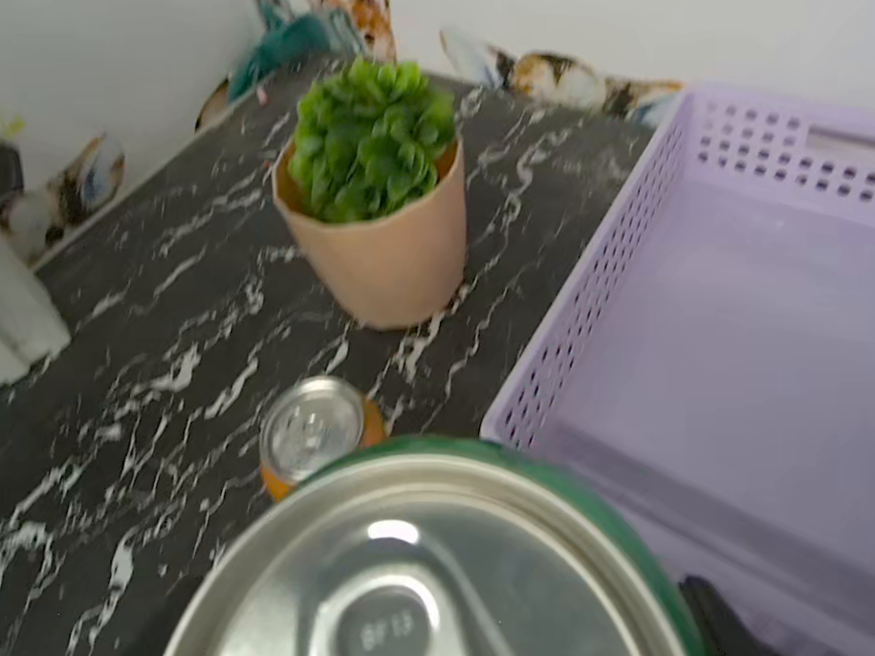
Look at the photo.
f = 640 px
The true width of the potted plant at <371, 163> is 14.4 cm.
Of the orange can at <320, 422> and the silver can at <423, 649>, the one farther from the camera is the orange can.
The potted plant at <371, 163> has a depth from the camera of 43.2 cm.
